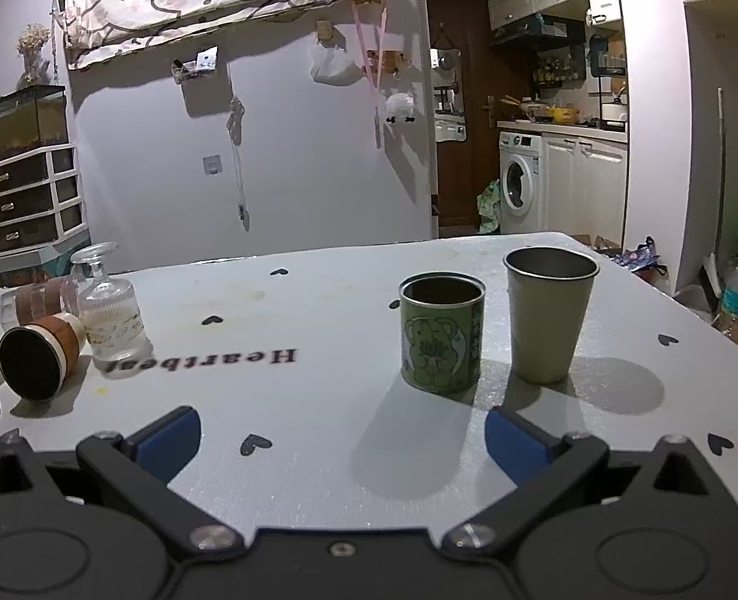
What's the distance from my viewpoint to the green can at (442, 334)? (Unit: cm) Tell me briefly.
The green can at (442, 334) has a depth from the camera of 34.4 cm.

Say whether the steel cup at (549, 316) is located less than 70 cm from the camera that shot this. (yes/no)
yes

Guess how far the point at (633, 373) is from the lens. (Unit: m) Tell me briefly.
The camera sees the point at (633, 373) at a depth of 0.357 m.

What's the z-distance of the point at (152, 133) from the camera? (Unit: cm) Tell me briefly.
From the viewpoint of this photo, the point at (152, 133) is 116.3 cm away.

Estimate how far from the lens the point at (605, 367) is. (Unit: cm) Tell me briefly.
The point at (605, 367) has a depth from the camera of 37.1 cm.

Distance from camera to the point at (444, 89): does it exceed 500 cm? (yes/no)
no

